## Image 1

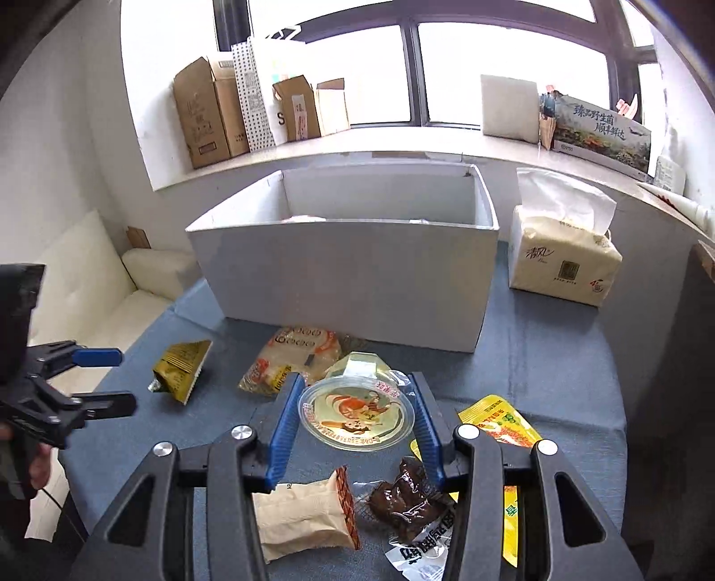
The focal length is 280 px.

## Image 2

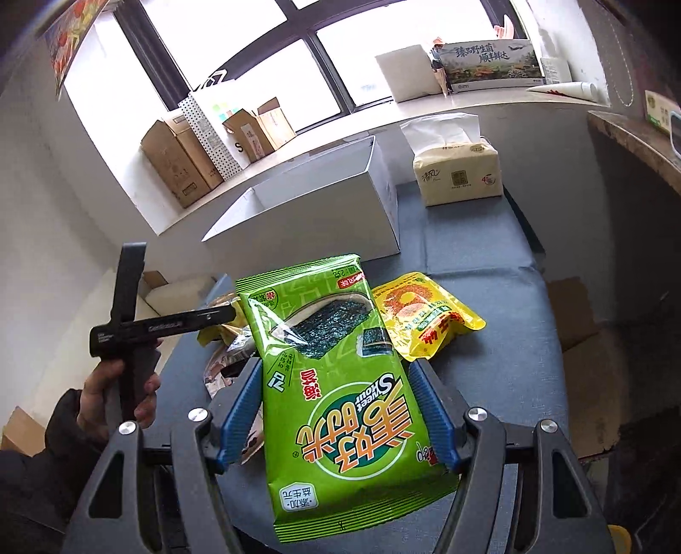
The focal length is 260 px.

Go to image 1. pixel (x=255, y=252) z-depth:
22.8 cm
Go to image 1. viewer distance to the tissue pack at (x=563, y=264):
23.3 cm
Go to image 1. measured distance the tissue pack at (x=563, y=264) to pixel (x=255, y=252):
31.6 cm
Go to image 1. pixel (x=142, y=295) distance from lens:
93.4 cm
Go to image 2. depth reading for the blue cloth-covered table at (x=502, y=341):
19.4 cm
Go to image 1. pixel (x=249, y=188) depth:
32.8 cm
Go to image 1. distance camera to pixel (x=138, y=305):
87.6 cm
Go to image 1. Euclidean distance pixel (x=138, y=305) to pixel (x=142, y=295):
8.1 cm
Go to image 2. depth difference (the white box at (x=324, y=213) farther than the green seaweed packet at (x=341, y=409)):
21.4 cm
